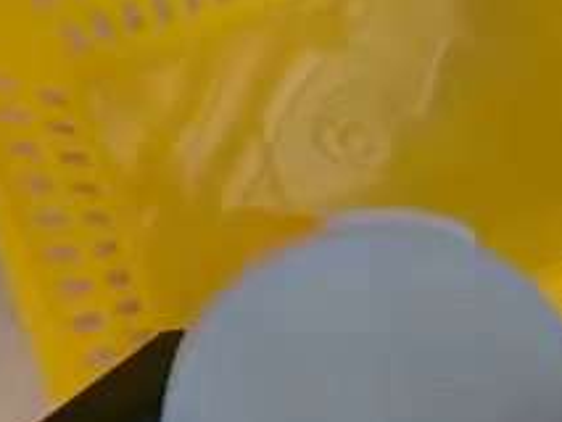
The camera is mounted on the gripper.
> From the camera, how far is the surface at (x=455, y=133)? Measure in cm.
20.8 centimetres
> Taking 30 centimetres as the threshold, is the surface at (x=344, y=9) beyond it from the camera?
No
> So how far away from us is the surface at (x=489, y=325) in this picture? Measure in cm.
8.4 centimetres
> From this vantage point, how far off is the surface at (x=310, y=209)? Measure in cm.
20.5 centimetres
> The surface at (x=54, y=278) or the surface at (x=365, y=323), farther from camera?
The surface at (x=54, y=278)
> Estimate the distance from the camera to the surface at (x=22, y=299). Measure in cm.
14.8 centimetres
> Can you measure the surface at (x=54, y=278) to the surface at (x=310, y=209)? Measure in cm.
7.1 centimetres
